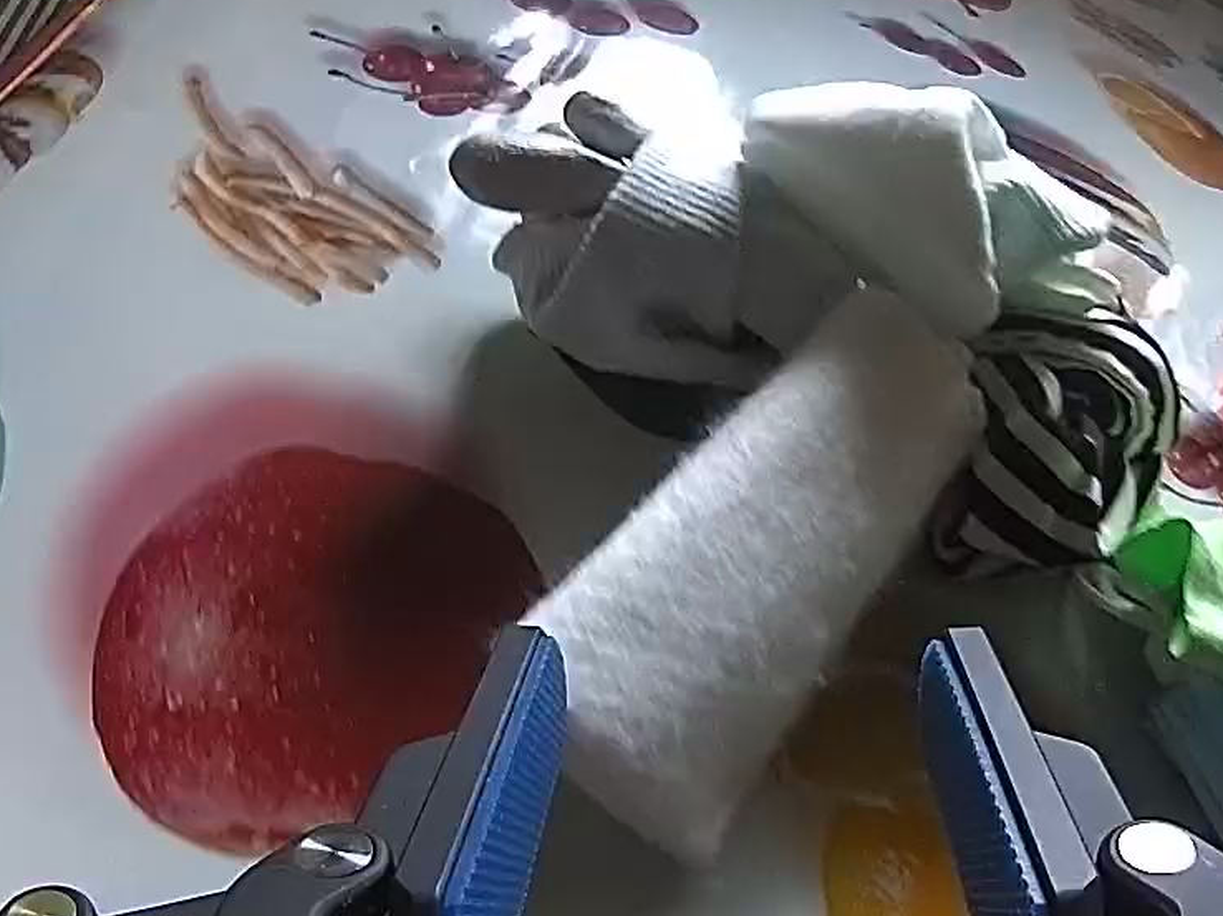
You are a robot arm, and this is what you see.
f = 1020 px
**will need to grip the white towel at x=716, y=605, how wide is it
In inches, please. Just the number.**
1.5

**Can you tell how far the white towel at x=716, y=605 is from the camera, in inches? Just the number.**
6.0

